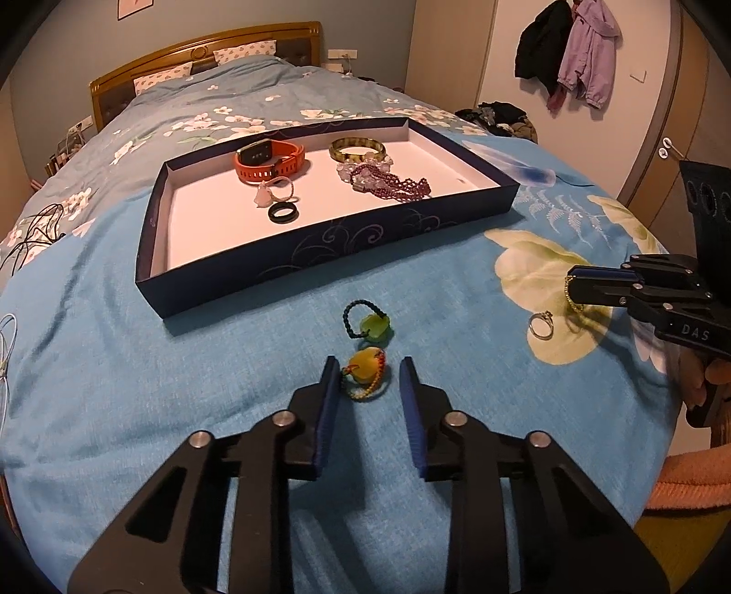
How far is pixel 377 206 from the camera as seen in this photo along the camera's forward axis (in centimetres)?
21.7

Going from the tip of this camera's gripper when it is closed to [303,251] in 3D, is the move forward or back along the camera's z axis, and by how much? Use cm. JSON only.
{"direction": "forward", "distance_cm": 2.7}

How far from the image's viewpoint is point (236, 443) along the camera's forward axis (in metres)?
0.069

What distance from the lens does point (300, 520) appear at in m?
0.083

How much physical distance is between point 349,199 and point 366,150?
115 mm

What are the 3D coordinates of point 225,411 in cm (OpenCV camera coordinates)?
(-6.6, 5.3, 10.9)

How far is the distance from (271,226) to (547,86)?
5.404 feet

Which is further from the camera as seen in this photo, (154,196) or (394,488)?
(154,196)

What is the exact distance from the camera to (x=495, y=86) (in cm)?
135.4

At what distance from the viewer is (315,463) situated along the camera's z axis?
6.3 cm

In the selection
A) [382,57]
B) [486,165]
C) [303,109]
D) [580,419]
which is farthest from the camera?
[382,57]

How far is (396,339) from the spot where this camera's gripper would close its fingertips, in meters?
0.023

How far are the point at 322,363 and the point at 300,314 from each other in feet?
0.103

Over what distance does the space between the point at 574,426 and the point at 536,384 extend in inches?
1.43

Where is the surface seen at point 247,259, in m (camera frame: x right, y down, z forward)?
(-0.065, -0.019, 0.140)

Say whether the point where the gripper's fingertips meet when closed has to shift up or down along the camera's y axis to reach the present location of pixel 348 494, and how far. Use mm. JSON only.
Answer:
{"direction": "down", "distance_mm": 46}

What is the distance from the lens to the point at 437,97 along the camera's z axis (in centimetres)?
185.6

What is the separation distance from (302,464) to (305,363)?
0.227 feet

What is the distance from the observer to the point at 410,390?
9.7cm

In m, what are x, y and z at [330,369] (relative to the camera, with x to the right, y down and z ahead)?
(-0.015, 0.030, 0.110)

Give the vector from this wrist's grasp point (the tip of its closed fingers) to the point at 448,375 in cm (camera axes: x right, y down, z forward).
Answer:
(4.0, 0.5, 0.1)

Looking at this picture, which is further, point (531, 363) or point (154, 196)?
point (154, 196)

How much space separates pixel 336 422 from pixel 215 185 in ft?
0.780

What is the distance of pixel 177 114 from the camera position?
0.593 metres

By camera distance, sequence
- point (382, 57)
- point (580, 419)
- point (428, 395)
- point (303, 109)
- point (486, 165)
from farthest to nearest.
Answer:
point (382, 57), point (303, 109), point (486, 165), point (580, 419), point (428, 395)

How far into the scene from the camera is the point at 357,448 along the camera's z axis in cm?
10.6

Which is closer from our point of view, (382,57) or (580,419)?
(580,419)
